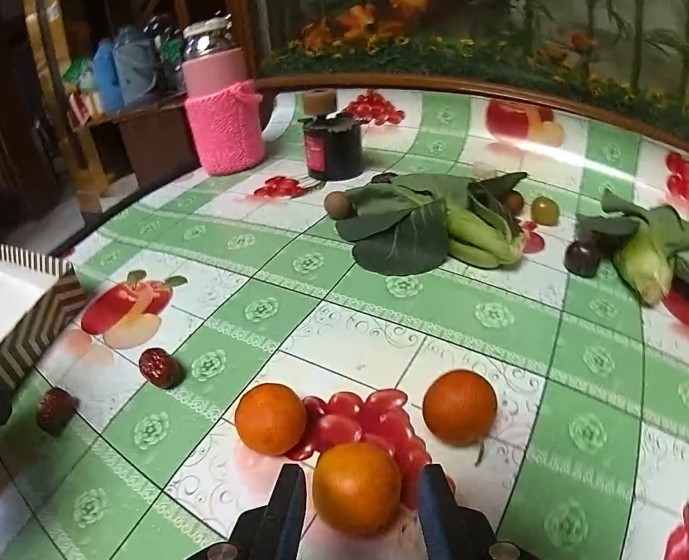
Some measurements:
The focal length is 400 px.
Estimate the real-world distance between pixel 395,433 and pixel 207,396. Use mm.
98
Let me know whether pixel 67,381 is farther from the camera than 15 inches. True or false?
false
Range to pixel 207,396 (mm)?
191
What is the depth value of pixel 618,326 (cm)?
21.0
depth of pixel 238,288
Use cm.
26.4
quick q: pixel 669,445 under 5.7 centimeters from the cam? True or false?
false
